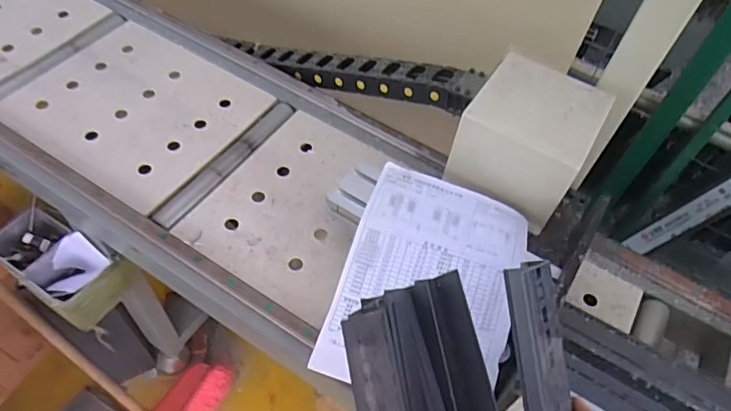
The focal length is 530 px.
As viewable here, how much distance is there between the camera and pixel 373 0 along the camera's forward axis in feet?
4.35

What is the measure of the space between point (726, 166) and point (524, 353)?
1.07m

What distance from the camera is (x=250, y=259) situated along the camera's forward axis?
733 millimetres

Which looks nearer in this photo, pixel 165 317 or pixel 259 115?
pixel 259 115

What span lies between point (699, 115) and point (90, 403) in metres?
1.56

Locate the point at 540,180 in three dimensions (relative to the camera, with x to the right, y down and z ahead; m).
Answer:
(0.228, -0.032, 0.691)

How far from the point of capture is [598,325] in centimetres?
66.9

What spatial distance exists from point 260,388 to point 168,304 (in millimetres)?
349

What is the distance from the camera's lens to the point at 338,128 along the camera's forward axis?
0.88 meters

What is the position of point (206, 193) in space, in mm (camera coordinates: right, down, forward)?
(-238, -18, 797)

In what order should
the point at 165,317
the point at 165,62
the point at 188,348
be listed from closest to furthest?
the point at 165,62
the point at 165,317
the point at 188,348

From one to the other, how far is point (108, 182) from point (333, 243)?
340 millimetres

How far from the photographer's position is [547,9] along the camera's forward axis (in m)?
1.15

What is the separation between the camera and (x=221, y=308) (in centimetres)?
68.8

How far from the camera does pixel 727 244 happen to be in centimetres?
159.3

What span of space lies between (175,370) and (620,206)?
1.20 metres

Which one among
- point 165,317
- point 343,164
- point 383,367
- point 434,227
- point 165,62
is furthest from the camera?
point 165,317

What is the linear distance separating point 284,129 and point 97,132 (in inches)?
11.55

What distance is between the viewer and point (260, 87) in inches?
36.21

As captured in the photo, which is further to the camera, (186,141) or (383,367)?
(186,141)

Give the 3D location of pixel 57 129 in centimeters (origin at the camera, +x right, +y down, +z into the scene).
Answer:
(-48.4, -12.0, 83.3)

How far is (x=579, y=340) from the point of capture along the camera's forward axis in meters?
0.66

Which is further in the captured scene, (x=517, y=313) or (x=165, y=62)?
(x=165, y=62)
